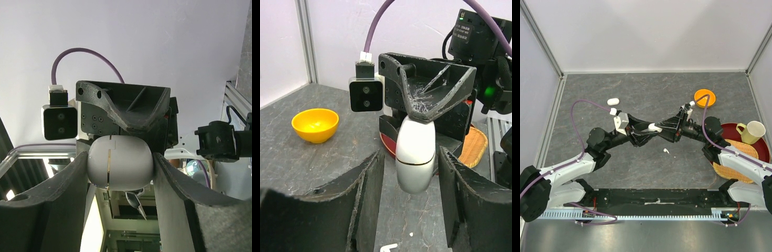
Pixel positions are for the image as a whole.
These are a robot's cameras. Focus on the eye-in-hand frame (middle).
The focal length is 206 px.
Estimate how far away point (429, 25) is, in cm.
65.0
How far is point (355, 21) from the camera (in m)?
0.705
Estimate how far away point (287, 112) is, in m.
0.641
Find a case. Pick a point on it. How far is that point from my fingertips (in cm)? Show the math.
Where the fingertips would meet: at (411, 152), depth ≈ 14.9 cm
Case: at (415, 152), depth ≈ 11.3 cm
Ahead = object depth - fingertip depth = 11.3 - 14.9 = -3.6 cm
Right of the fingertips ≈ 0.2 cm
Down from the fingertips ≈ -0.5 cm
Distance = √(ahead² + right² + down²) = √((-3.6)² + 0.2² + (-0.5)²) = 3.6 cm
